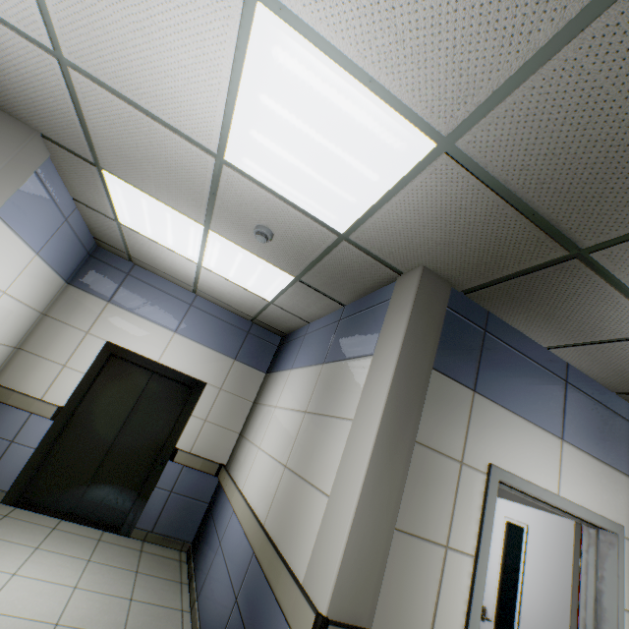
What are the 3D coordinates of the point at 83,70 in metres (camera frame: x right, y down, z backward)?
(-1.38, -1.45, -1.87)

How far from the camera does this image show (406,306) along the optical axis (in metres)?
2.24

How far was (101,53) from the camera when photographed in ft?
5.60

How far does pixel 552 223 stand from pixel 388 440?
4.88 ft

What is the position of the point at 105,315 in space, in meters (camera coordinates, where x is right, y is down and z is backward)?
(-2.99, 0.02, -4.50)

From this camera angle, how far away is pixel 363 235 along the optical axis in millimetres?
2264

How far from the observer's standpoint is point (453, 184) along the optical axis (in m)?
1.64

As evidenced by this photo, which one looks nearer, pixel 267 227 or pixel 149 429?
pixel 267 227

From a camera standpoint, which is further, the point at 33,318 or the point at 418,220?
the point at 33,318

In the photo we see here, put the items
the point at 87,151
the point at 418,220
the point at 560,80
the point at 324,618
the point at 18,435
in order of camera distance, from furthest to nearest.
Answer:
the point at 18,435 → the point at 87,151 → the point at 418,220 → the point at 324,618 → the point at 560,80

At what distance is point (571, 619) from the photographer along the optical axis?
2492 millimetres

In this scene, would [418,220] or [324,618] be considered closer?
[324,618]

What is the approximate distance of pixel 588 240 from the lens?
1.65 m

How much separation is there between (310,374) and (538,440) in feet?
6.68

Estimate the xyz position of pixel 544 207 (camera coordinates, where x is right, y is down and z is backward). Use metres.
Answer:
(1.15, -0.53, -1.57)

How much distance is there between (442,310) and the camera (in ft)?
7.55

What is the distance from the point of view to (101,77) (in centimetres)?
185

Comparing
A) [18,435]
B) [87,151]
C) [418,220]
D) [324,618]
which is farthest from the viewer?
[18,435]

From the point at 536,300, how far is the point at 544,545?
94.8 inches

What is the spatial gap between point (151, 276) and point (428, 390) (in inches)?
174

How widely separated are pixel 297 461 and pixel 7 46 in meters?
3.42

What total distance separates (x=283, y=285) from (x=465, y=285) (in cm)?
189

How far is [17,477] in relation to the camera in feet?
12.3
